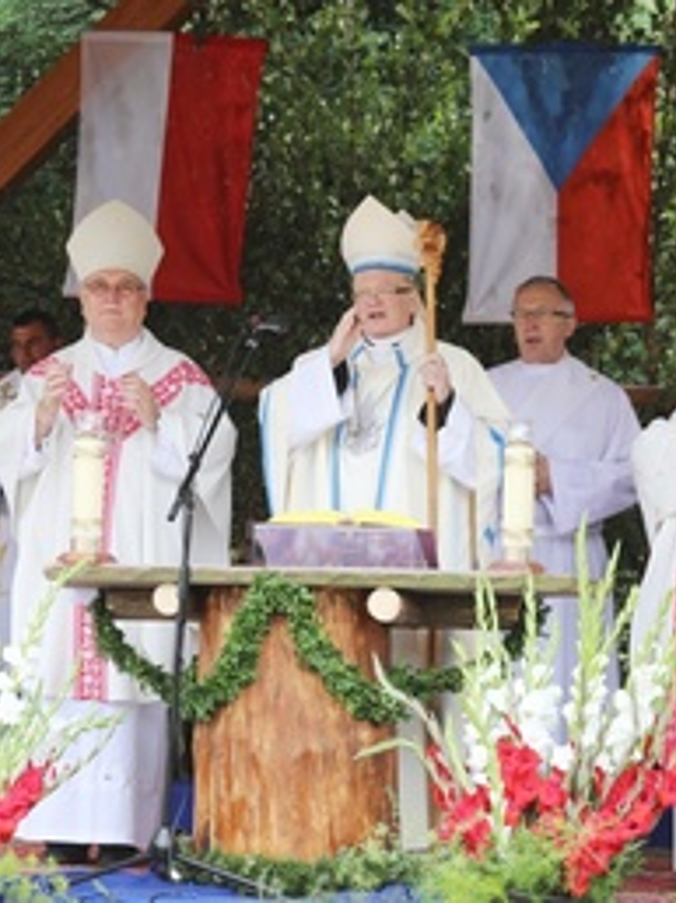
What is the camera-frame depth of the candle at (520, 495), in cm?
974.2
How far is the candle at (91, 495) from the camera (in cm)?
975.8
